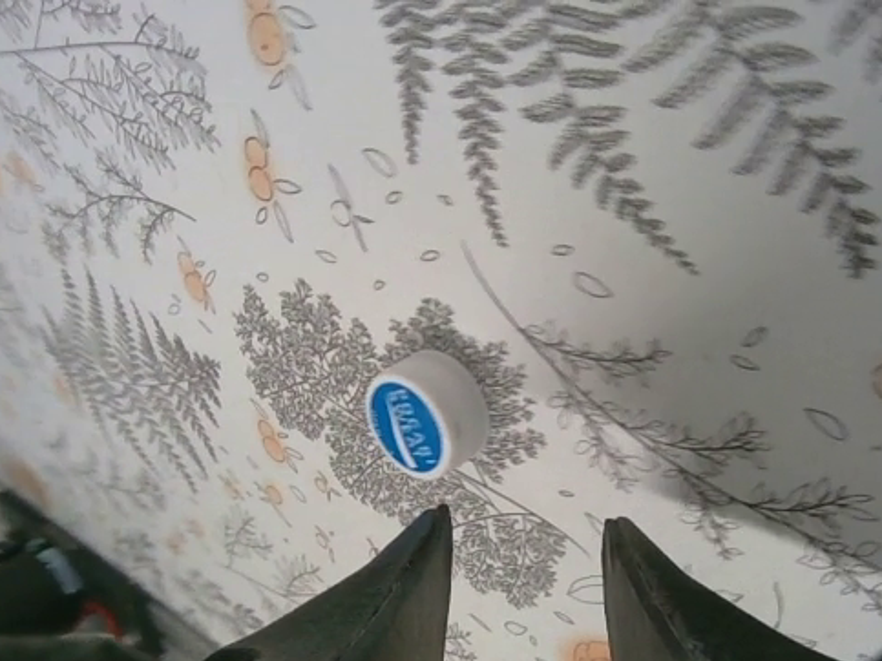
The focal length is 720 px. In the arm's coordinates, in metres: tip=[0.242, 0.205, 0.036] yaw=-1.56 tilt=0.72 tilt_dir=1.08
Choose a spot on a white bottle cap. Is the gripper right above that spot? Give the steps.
White bottle cap: at (428, 415)
Going straight down, the gripper lands at: (592, 474)
Offset right in the picture ≈ -0.037 m
Offset up in the picture ≈ 0.010 m
Picture right, in the arm's axes = (cos(yaw), sin(yaw)) = (cos(-1.56), sin(-1.56)) = (0.011, -1.000)
Picture up, in the arm's axes = (-sin(yaw), cos(yaw)) = (1.000, 0.011)
Move = offset right × picture right + offset up × picture up = -0.037 × (0.011, -1.000) + 0.010 × (1.000, 0.011) = (0.010, 0.037) m
New position = tip + move = (0.242, 0.205) + (0.010, 0.037) = (0.252, 0.242) m
Distance to move = √(0.010² + 0.037²) = 0.038 m
Lined up (within 0.02 m)? 0.038 ≥ 0.02, so no
